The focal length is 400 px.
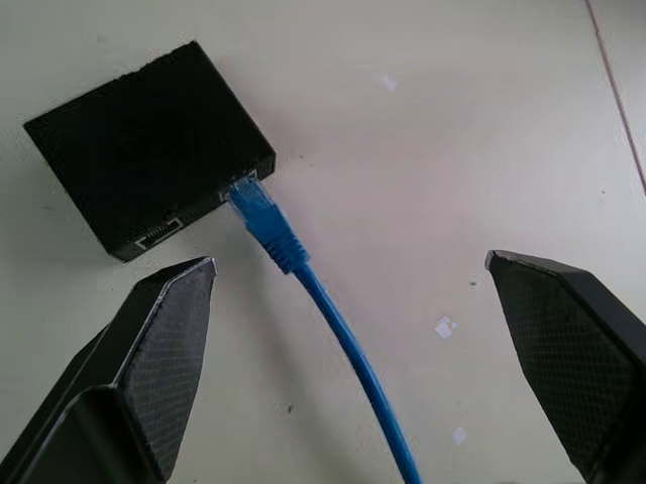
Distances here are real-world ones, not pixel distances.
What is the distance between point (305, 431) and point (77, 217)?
0.103 m

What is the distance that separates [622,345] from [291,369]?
0.309ft

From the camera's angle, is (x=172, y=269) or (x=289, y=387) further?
(x=289, y=387)

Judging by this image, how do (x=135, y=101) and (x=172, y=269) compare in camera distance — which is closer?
(x=172, y=269)

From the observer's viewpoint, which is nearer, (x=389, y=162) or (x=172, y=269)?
(x=172, y=269)

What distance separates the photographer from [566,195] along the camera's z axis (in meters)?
0.169

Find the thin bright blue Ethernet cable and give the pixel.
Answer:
[341, 331]

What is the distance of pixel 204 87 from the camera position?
0.134m

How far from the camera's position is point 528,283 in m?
0.083

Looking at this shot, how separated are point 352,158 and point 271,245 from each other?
0.051 meters

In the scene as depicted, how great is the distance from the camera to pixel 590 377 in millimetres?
66

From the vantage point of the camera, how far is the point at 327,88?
0.157 meters

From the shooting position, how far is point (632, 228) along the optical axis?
0.172 meters

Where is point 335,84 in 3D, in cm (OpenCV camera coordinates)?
(0.7, -6.3, 15.8)

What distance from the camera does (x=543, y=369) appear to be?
0.079m

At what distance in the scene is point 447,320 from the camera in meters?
0.144

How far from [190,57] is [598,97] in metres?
0.183

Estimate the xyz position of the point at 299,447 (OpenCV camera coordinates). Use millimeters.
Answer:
(-6, 66, 128)
